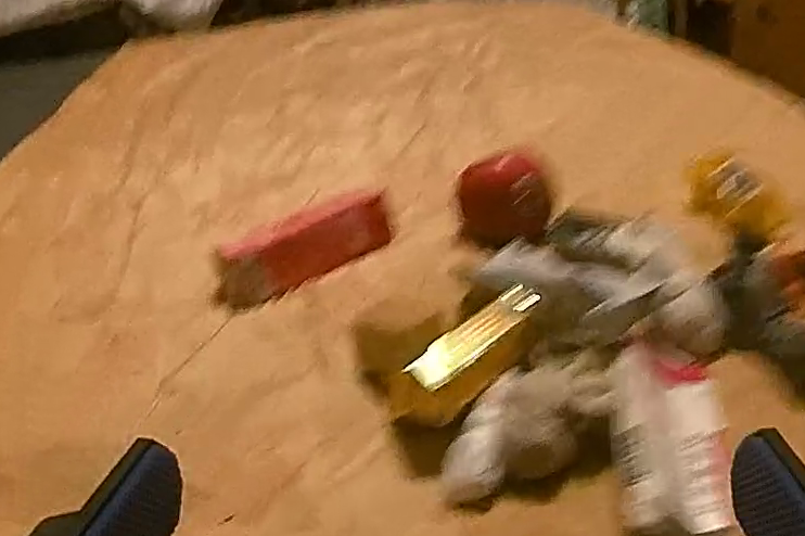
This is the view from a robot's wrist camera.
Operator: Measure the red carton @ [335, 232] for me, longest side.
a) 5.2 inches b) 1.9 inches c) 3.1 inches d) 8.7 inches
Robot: a
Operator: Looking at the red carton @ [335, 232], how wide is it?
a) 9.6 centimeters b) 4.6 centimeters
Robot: b
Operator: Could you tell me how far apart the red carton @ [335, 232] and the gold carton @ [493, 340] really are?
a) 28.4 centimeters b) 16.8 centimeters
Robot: b
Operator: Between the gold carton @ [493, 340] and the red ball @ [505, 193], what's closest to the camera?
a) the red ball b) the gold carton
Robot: b
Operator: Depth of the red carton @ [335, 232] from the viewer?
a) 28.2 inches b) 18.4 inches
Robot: b
